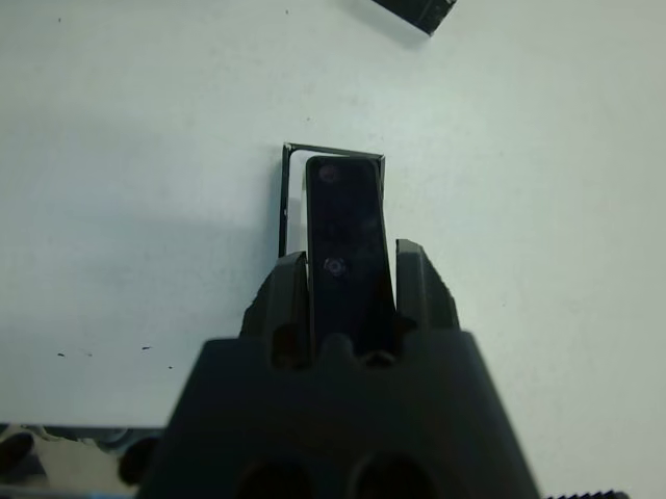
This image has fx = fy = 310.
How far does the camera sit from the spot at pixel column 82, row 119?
14.9 cm
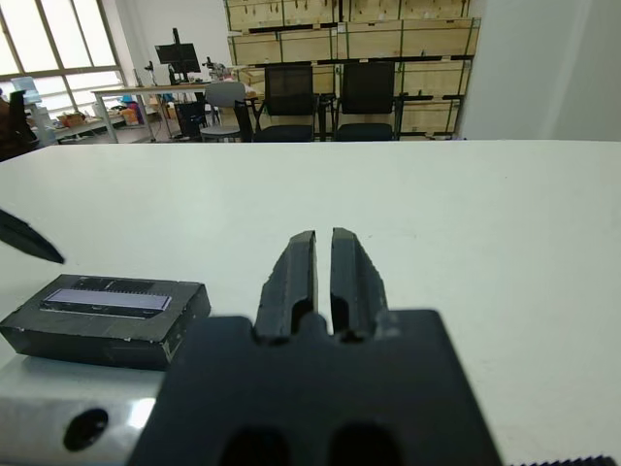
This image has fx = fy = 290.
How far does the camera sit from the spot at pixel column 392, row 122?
252.5 cm
